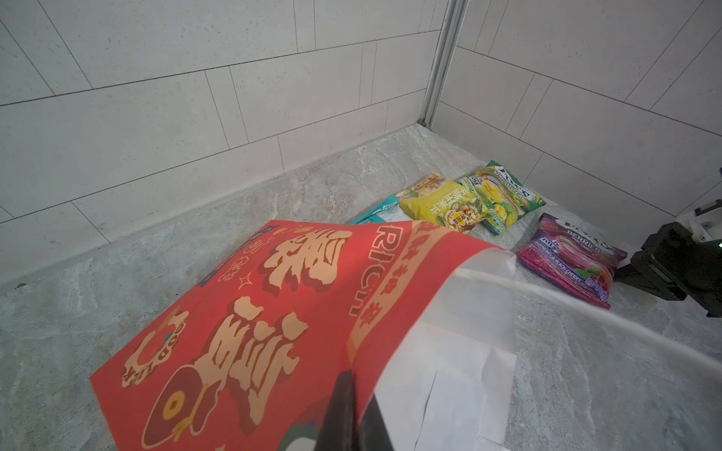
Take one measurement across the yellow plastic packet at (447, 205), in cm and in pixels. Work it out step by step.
Real size ≈ 14.6 cm
Endpoints: (408, 188), (480, 221)
Size in the image = √((480 − 408)² + (221 − 188)²) = 79 px
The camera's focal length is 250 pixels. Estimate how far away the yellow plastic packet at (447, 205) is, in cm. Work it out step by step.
Depth = focal length × real size ÷ size in the image = 250 × 14.6 ÷ 79 = 46.2 cm
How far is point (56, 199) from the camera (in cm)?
35.2
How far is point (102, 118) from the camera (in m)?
0.339
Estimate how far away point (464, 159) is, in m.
0.602
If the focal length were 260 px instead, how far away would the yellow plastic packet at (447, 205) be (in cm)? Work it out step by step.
Depth = focal length × real size ÷ size in the image = 260 × 14.6 ÷ 79 = 48.1 cm
